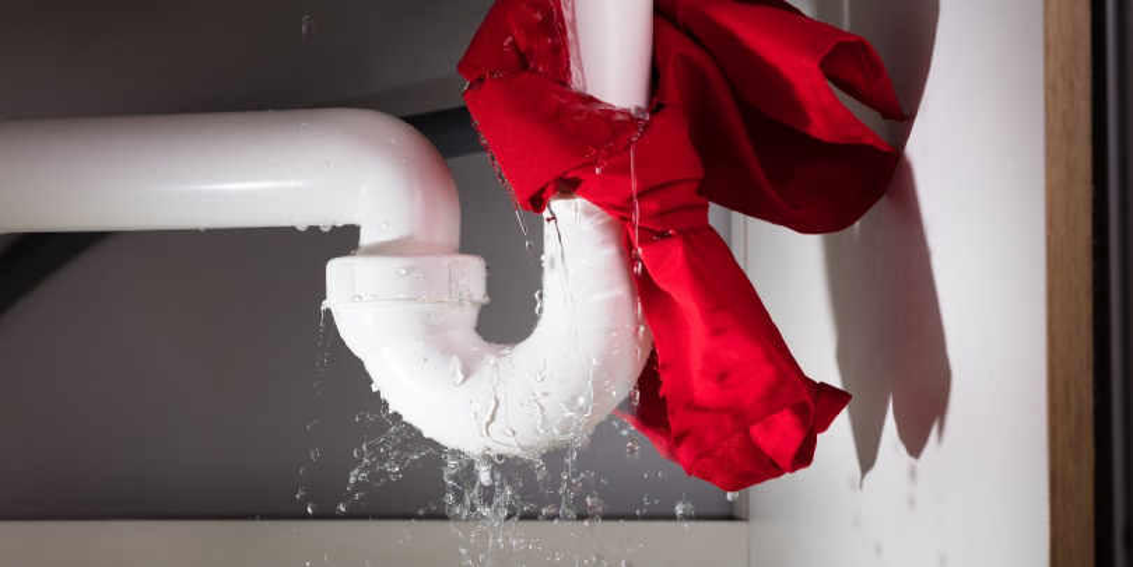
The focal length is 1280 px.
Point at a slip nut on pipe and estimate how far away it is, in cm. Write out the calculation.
Pixel: (406, 279)
Edge pixels: (326, 282), (486, 277)
Size in the image = sqrt((486 - 326)^2 + (282 - 277)^2) = 160 px
Real size: about 6.0 cm
Depth = focal length * real size / size in the image = 1280 * 6.0 / 160 = 48.0 cm
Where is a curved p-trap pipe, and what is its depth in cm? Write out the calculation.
Pixel: (479, 371)
Edge pixels: (347, 343), (649, 335)
Size in the image = sqrt((649 - 347)^2 + (343 - 335)^2) = 302 px
Real size: about 11.2 cm
Depth = focal length * real size / size in the image = 1280 * 11.2 / 302 = 47.5 cm
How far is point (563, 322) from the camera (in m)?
0.464
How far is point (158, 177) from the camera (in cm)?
51.3
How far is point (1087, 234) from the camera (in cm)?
31.6
